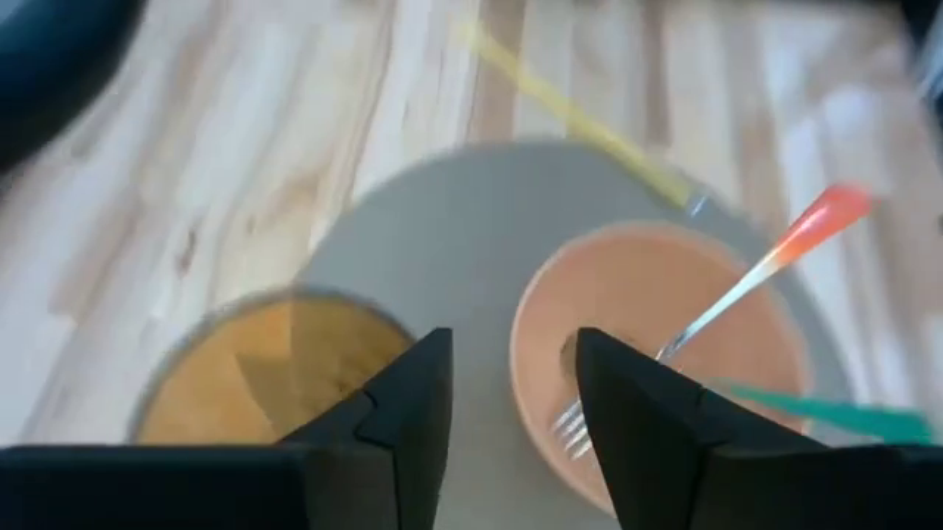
### Do you know how far the fingertips are from the orange handle?
The Euclidean distance from the gripper fingertips to the orange handle is 23.4 cm.

### Exercise: find the lateral displacement from the fingertips to the bowl located at (634, 278).
I need to move sideways to line up with the bowl located at (634, 278), and the move is 8.3 cm right.

### The bowl located at (634, 278) — how far ahead of the fingertips along the approach axis?
Ignoring sideways offset, the bowl located at (634, 278) is ahead of the fingertips along the approach axis by 16.7 cm.

